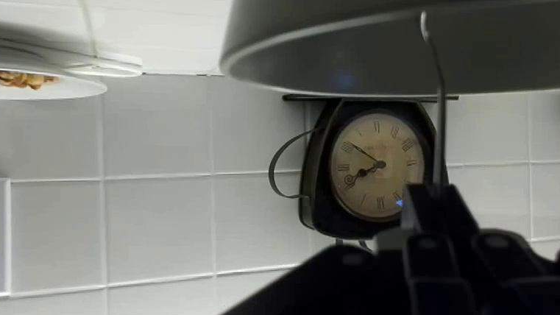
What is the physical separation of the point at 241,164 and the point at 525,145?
15.51 inches

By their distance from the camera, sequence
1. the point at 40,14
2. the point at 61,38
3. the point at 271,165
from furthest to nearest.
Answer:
1. the point at 271,165
2. the point at 61,38
3. the point at 40,14

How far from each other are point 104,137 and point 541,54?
1.579 ft

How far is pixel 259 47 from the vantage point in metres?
0.10

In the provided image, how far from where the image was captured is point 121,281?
585 millimetres

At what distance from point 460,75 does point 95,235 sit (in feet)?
1.55

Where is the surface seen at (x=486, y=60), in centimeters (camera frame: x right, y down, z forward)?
(7.6, -3.6, 19.3)

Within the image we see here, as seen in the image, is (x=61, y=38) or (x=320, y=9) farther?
(x=61, y=38)

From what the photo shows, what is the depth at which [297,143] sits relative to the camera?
0.63 meters

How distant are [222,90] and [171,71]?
0.194 ft

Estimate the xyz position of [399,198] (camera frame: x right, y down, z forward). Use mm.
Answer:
(141, 48, 621)

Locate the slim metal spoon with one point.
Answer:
[441,110]

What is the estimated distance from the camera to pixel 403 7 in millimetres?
76

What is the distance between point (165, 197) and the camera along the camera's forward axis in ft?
1.96

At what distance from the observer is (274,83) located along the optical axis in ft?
0.56

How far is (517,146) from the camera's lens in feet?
2.34

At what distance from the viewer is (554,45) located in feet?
0.60

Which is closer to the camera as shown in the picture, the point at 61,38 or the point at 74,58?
the point at 61,38
